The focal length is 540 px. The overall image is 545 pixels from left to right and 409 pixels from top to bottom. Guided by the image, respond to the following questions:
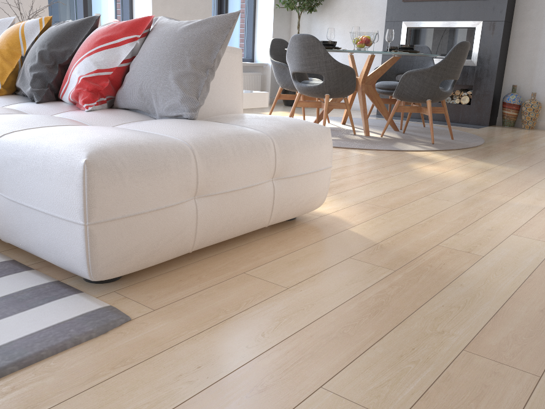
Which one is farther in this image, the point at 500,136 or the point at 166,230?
the point at 500,136

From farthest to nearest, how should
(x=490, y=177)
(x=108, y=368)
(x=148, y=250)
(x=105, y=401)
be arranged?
1. (x=490, y=177)
2. (x=148, y=250)
3. (x=108, y=368)
4. (x=105, y=401)

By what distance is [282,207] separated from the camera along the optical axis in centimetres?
215

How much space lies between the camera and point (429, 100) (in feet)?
15.9

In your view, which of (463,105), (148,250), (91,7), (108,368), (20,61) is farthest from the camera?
(463,105)

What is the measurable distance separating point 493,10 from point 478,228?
16.0ft

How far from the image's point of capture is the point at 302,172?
2190 millimetres

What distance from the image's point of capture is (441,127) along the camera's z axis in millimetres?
6184

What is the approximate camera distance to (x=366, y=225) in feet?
7.76

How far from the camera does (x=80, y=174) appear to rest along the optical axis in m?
1.42

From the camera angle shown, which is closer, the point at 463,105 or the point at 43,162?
the point at 43,162

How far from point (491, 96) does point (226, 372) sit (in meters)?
6.19

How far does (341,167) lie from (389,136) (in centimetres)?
176

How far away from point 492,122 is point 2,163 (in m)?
6.21

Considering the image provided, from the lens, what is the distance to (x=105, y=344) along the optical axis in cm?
130

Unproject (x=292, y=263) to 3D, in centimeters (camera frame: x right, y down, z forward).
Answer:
(7, 20, 188)

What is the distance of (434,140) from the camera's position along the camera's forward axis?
16.7 ft

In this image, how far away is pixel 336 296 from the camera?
5.34ft

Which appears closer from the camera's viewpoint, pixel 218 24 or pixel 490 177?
pixel 218 24

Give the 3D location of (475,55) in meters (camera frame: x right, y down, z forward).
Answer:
(2.43, -1.78, 6.54)

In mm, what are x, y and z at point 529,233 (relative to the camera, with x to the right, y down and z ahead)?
(1109, 126, 2354)

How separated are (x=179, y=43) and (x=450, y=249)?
132 centimetres

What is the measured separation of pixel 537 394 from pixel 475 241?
3.57ft
